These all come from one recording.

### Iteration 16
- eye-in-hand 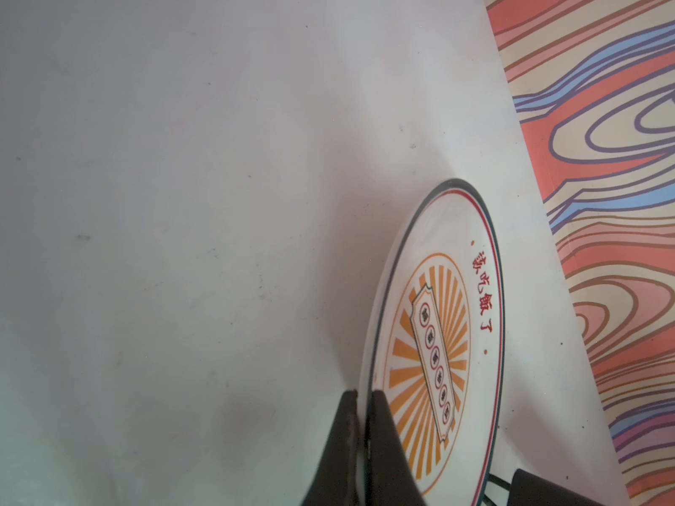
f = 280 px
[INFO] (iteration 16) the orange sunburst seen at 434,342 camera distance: 15.9 cm.

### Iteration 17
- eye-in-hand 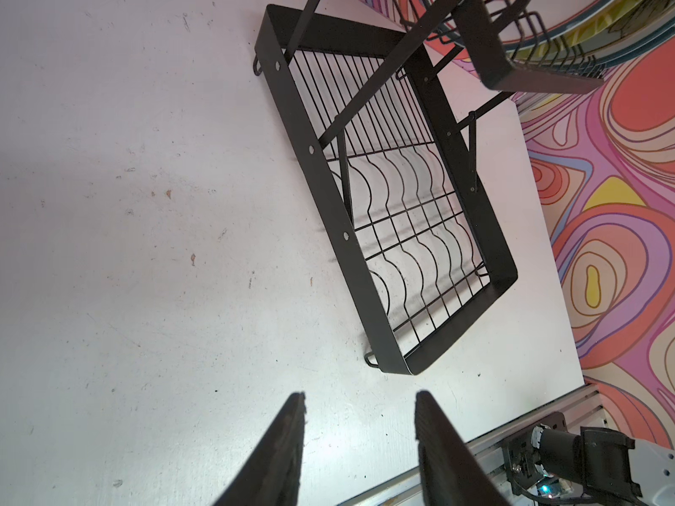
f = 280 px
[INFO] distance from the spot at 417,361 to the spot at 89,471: 28.9 cm.
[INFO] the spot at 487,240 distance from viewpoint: 45.7 cm.
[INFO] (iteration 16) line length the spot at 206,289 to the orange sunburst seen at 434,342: 12.0 cm.

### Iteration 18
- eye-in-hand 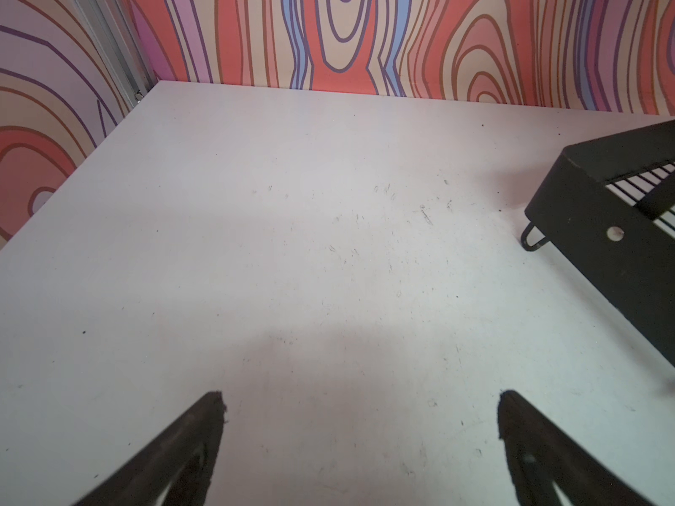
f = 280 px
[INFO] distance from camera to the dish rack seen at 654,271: 13.8 cm.
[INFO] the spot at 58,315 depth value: 18.7 cm.
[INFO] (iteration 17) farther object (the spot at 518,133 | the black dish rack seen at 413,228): The spot at 518,133.
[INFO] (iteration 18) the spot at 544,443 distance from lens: 6.8 cm.
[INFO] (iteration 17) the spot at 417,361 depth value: 32.3 cm.
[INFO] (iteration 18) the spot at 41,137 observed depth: 29.9 cm.
